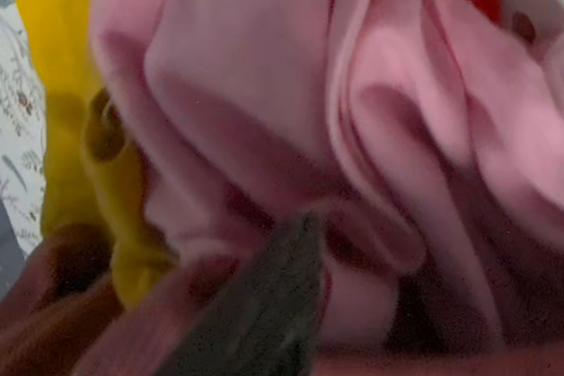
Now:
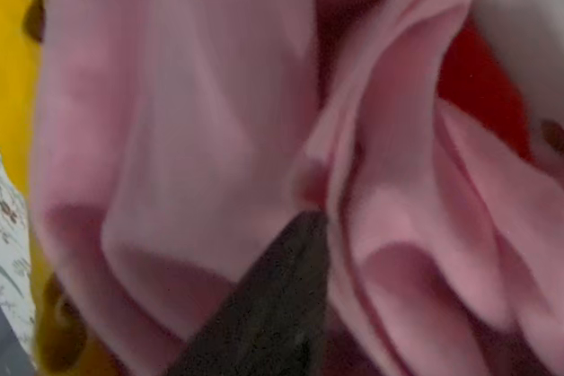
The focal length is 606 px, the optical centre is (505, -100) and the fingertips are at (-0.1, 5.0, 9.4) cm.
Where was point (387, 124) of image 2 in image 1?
out of view
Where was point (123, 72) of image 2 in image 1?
out of view
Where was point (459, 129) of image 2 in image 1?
[444, 1]
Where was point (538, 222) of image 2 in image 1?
[500, 69]
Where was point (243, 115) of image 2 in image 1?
out of view
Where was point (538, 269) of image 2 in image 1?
[497, 113]
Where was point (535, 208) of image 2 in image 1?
[499, 59]
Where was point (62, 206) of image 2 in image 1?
[115, 32]
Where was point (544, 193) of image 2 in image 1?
[507, 47]
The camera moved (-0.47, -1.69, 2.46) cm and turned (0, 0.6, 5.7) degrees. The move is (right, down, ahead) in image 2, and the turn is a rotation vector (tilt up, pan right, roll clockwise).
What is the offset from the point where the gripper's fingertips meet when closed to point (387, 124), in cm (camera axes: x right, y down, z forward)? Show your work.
Same point in image 1: out of view, so can't triangulate
Depth by eye ≈ 9.9 cm
Right of the camera ≈ -1.9 cm
Down from the camera ≈ 3.4 cm
Offset = (right, down, depth) - fingertips = (-1.9, 3.4, 9.9) - (-0.1, 5.0, 9.4) = (-1.8, -1.6, 0.5) cm
Between the fingers? maybe
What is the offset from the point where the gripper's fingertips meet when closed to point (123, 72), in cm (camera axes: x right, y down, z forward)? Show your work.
Same point in image 1: out of view, so can't triangulate
Depth by eye ≈ 11.5 cm
Right of the camera ≈ -7.2 cm
Down from the camera ≈ 3.1 cm
Offset = (right, down, depth) - fingertips = (-7.2, 3.1, 11.5) - (-0.1, 5.0, 9.4) = (-7.1, -1.9, 2.1) cm
Between the fingers? no
